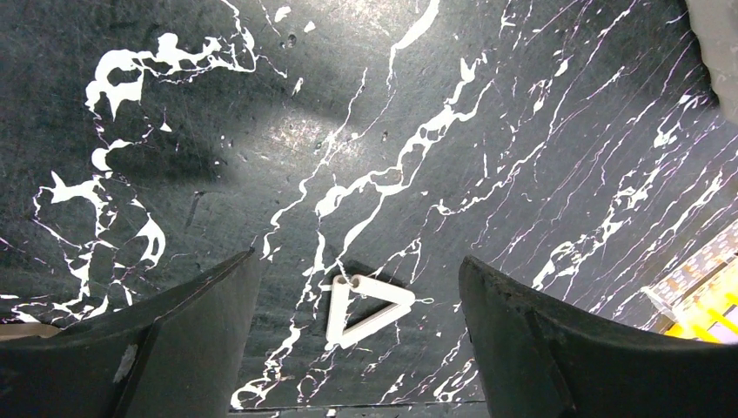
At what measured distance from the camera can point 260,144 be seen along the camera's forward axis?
0.17 m

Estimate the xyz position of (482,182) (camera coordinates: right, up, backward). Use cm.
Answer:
(7.5, 1.9, -23.3)

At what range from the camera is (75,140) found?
0.14 m

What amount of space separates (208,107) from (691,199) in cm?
41.4

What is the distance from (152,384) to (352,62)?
0.14 meters

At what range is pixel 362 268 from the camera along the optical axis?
0.783 feet

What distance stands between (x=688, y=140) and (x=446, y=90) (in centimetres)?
23.4

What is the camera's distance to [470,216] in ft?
0.81

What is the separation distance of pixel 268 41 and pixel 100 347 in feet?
0.41

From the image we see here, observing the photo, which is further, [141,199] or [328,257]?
[328,257]

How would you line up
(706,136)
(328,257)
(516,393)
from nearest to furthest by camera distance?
(516,393), (328,257), (706,136)

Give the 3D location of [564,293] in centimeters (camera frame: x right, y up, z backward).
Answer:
(19.3, -7.7, -35.7)

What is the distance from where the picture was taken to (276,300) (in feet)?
0.75

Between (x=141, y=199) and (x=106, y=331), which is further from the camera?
(x=141, y=199)

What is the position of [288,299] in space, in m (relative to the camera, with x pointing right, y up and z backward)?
(-0.045, -0.053, -0.231)

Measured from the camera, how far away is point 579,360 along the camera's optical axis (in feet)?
0.22

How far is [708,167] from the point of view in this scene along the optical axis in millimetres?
322

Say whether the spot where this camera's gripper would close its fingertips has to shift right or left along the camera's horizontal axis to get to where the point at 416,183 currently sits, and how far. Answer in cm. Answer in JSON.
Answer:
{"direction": "right", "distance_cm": 3.3}

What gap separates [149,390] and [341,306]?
173 millimetres

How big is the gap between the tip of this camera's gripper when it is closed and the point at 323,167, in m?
0.06

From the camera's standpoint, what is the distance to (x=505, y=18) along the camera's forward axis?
0.18m

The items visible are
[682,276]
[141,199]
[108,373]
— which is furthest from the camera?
[682,276]

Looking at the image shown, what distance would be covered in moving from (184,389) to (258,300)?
13.7cm

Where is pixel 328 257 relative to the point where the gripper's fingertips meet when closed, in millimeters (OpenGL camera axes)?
(-18, -9, -74)

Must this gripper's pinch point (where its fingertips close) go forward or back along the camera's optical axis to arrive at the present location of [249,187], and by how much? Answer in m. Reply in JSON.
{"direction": "forward", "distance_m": 0.030}

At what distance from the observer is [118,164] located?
0.502ft

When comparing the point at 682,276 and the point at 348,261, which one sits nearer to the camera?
the point at 348,261
